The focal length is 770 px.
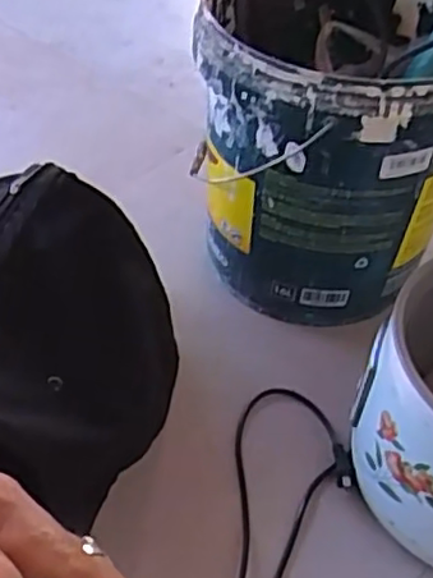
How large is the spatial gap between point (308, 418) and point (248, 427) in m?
0.06

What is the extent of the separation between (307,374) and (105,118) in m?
0.55

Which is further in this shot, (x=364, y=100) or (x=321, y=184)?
(x=321, y=184)

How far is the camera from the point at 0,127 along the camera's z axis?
3.671 feet

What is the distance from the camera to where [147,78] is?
123.4 centimetres

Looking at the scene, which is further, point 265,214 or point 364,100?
point 265,214

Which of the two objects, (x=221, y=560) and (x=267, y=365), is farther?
(x=267, y=365)

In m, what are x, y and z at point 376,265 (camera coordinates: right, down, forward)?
(0.163, -0.023, 0.817)

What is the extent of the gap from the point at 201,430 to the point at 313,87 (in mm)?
338

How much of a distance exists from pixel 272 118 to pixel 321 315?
0.827 ft

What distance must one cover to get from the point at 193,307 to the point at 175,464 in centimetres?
22.2

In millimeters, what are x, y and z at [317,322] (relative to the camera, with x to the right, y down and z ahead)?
(112, 39, 873)

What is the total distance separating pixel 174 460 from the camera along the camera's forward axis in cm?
73.3

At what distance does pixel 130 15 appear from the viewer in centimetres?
134.8

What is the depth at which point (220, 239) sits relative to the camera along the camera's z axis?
2.852 ft

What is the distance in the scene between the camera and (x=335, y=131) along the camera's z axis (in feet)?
2.23

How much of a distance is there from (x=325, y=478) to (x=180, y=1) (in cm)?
96.4

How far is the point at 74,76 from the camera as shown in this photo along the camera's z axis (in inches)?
47.30

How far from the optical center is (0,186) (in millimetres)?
746

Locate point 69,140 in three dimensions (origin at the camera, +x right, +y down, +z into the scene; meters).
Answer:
(-0.214, -0.215, 1.120)

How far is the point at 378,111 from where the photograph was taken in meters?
0.66

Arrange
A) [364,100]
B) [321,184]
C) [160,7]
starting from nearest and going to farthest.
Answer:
[364,100] → [321,184] → [160,7]

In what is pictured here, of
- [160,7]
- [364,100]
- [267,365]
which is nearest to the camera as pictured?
[364,100]
